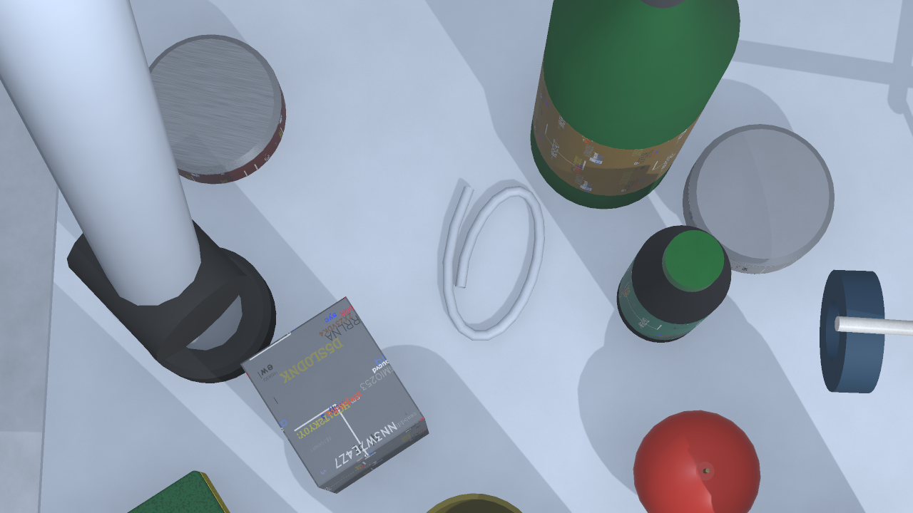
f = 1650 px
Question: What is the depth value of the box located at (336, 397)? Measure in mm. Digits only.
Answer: 842

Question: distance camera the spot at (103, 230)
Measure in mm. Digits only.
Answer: 645

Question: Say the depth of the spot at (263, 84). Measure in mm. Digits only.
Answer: 969

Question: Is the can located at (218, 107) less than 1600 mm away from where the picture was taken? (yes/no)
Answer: yes

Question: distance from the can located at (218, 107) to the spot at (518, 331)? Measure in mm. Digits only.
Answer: 220

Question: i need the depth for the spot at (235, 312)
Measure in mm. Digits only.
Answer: 920

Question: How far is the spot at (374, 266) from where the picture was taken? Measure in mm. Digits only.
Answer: 986

